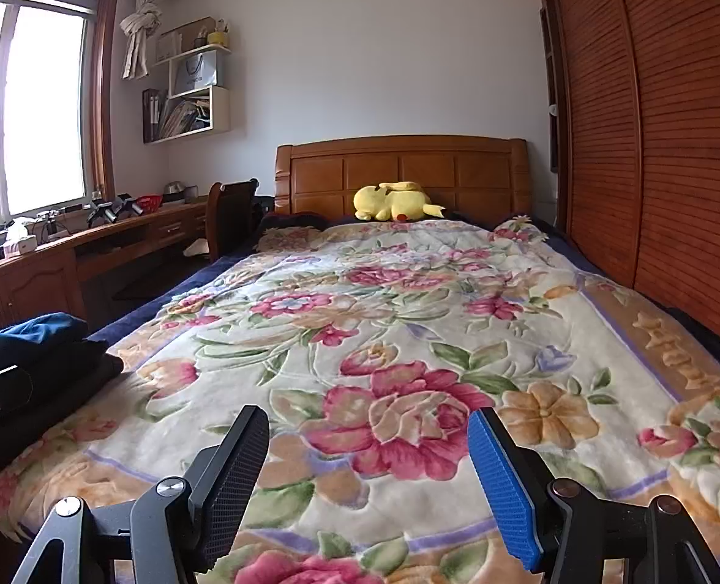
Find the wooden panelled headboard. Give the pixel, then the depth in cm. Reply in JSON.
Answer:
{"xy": [402, 169], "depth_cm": 200.0}

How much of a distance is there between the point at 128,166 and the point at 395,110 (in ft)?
5.02

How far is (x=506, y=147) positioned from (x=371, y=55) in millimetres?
920

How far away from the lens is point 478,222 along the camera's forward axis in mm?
1968

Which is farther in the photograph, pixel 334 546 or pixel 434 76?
pixel 434 76

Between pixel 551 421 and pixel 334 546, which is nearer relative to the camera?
pixel 334 546

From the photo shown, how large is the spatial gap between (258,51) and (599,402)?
243.5 cm

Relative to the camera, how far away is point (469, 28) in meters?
1.74

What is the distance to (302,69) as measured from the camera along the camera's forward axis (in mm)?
1968

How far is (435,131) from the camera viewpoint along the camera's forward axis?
1.96m

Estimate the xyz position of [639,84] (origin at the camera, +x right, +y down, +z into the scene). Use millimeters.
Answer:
(873, -683, 830)

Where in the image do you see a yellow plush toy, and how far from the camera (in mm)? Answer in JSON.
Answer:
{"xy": [395, 202], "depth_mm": 1899}

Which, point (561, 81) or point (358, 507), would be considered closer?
point (358, 507)

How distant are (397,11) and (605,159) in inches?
57.68

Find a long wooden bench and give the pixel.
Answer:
(34, 266)

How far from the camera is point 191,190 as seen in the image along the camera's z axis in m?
2.26

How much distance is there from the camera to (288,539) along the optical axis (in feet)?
1.09

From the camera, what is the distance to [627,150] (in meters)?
1.00

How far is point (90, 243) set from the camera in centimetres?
132.8

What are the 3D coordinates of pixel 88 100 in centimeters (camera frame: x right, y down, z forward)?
(-149.6, -109.1, 151.4)
